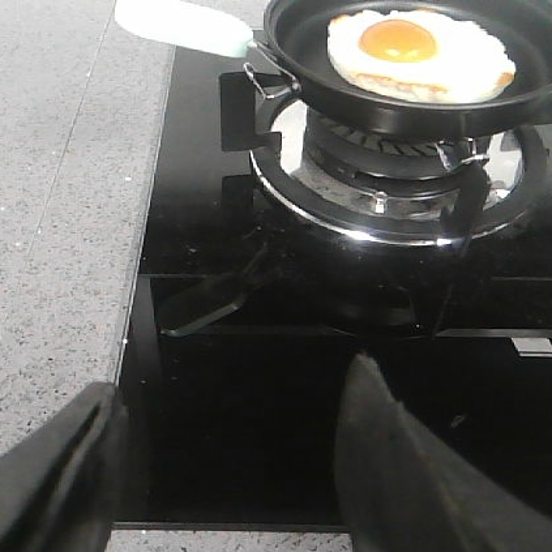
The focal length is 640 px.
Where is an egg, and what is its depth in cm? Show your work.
Pixel: (406, 55)
Endpoints: (327, 52), (511, 60)
Size in pixels = sqrt((511 - 327)**2 + (60 - 52)**2) = 184 px
Physical size ~ 9.6 cm
Depth = focal length * physical size / size in pixels = 640 * 9.6 / 184 = 33.4 cm
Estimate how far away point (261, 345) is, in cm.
30.0
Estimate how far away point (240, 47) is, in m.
0.302
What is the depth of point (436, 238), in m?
0.338
